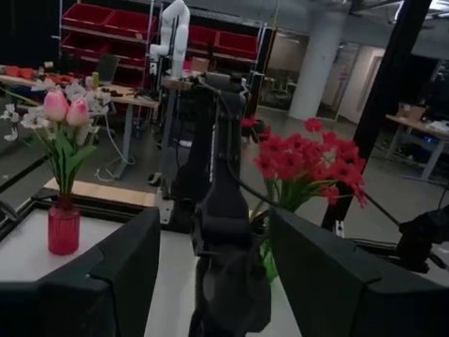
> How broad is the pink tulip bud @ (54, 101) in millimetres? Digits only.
36
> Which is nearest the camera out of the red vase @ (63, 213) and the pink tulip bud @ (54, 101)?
pink tulip bud
